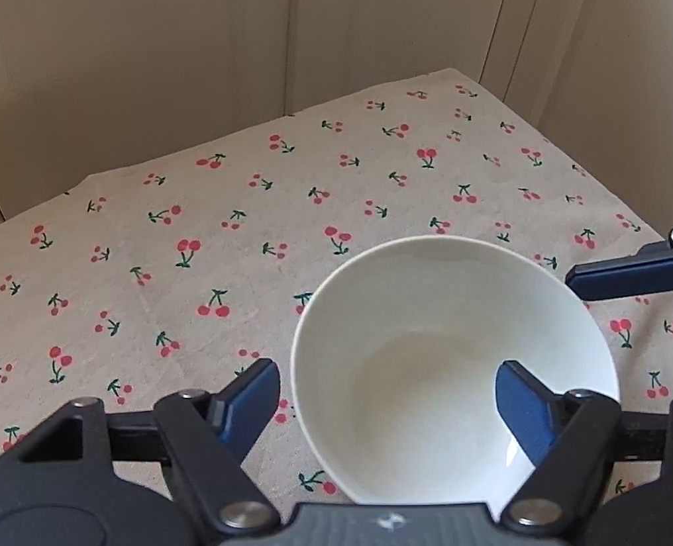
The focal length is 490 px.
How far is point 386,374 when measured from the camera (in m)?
0.17

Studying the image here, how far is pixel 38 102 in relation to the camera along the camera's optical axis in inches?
15.84

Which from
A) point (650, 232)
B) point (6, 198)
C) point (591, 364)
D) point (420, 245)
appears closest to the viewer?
point (591, 364)

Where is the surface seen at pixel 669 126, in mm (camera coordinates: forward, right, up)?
(528, 439, 195)

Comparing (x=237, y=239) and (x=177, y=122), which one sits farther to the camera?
(x=177, y=122)

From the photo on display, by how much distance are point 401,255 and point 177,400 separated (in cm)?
9.6

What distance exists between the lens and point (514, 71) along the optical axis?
28.19 inches

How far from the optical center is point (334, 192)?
0.26m

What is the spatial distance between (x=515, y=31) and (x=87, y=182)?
67.9 centimetres

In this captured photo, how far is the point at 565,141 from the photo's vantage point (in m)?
0.70

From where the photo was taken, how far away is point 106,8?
1.242 feet

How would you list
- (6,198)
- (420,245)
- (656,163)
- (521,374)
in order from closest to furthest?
1. (521,374)
2. (420,245)
3. (6,198)
4. (656,163)

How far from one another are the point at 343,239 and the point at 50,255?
15.3 cm

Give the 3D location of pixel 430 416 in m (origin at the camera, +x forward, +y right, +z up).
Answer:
(0.168, 0.032, -0.051)

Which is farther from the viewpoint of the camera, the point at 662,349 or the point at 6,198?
the point at 6,198

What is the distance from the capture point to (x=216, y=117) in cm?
55.2

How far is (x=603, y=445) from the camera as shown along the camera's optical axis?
0.07 meters

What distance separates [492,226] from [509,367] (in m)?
0.14

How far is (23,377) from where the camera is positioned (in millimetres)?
184

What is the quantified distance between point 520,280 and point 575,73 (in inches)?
24.06

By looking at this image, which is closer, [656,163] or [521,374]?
[521,374]

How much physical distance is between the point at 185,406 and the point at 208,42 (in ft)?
1.55

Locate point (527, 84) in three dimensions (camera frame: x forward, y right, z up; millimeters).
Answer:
(706, 301, 302)
